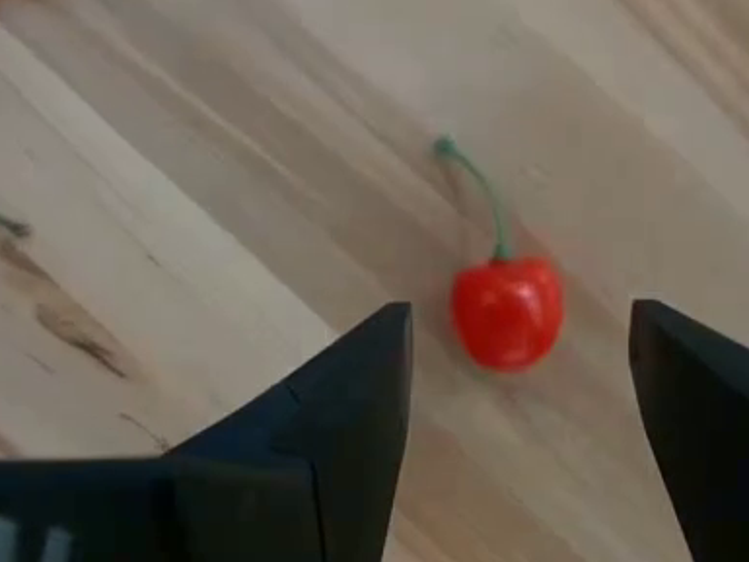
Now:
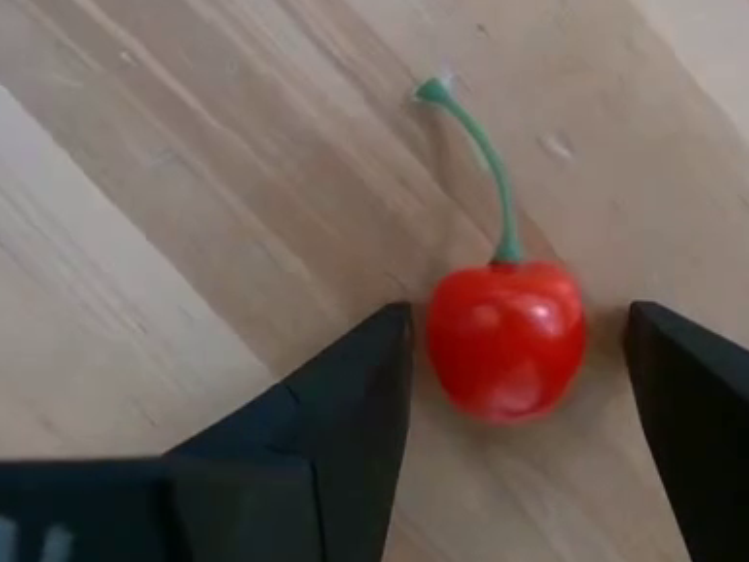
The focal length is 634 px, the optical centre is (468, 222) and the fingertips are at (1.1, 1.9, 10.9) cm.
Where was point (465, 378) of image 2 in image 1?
[480, 344]
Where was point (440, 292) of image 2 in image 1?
[457, 284]
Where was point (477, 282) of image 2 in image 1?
[481, 275]
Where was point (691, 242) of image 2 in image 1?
[648, 235]
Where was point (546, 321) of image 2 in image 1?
[531, 298]
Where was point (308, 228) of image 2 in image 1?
[370, 248]
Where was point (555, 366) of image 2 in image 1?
[541, 330]
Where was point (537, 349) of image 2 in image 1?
[527, 318]
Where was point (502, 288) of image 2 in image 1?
[499, 278]
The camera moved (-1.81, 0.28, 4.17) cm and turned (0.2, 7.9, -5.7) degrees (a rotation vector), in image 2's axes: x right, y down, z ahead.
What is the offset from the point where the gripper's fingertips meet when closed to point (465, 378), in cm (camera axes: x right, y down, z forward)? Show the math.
Match in image 1: (480, 344)
Lens distortion: small
Without the rotation = (480, 344) rotated by (-0.2, -7.9, 5.7) degrees = (380, 344)
Disparity in x = 380 - 465 = -85 px
Pixels from centre = 380 - 468 = -88 px
Depth = (focal length × move right - pixels from centre × move ahead) / disparity = (634 × (-1.81) - (-88) × 4.17) / (-85) = (-1147.54 - (-366.96)) / (-85) = -780.58 / (-85) = 9.2 cm
Right of the camera = (x - centre x) × depth / focal length = (465 - 468) × 9.2 / 634 = 0.0 cm
Down from the camera = (y - centre y) × depth / focal length = (378 - 222) × 9.2 / 634 = 2.3 cm
From the fingertips = (right, down, depth) - fingertips = (0.0, 2.3, 9.2) - (1.1, 1.9, 10.9) = (-1.1, 0.4, -1.7) cm
Between the fingers? yes
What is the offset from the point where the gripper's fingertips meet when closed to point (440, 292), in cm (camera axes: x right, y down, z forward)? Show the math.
Match in image 1: (457, 284)
Lens distortion: small
Without the rotation = (457, 284) rotated by (-0.2, -7.9, 5.7) degrees = (363, 281)
Disparity in x = 363 - 440 = -77 px
Pixels from centre = 363 - 468 = -105 px
Depth = (focal length × move right - pixels from centre × move ahead) / disparity = (634 × (-1.81) - (-105) × 4.17) / (-77) = (-1147.54 - (-437.85)) / (-77) = -709.69 / (-77) = 9.2 cm
Right of the camera = (x - centre x) × depth / focal length = (440 - 468) × 9.2 / 634 = -0.4 cm
Down from the camera = (y - centre y) × depth / focal length = (292 - 222) × 9.2 / 634 = 1.0 cm
From the fingertips = (right, down, depth) - fingertips = (-0.4, 1.0, 9.2) - (1.1, 1.9, 10.9) = (-1.5, -0.9, -1.7) cm
Between the fingers? maybe
